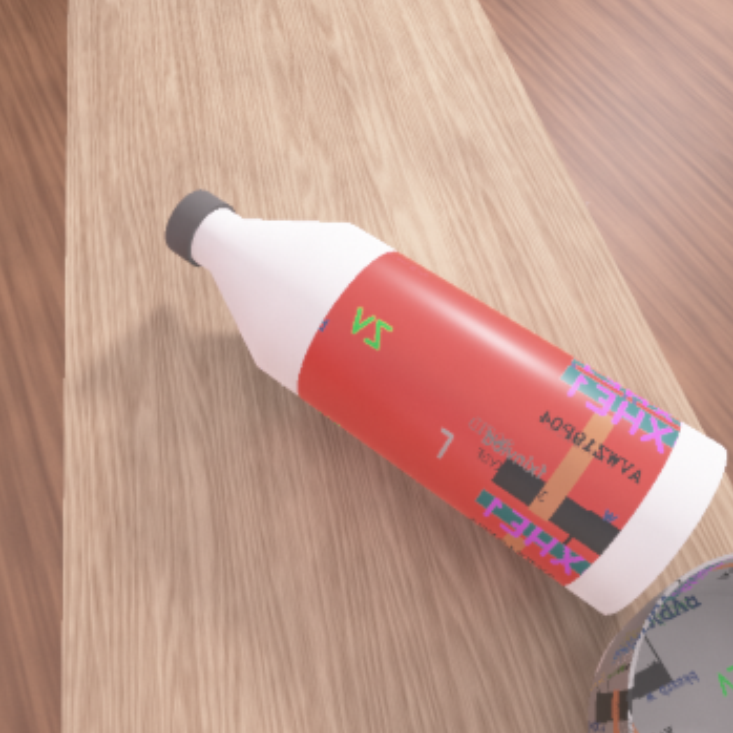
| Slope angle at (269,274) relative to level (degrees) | 39 degrees |
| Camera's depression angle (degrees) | 59 degrees |
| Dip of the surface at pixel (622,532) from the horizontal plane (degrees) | 42 degrees |
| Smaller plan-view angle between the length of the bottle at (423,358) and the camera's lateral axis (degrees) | 36 degrees |
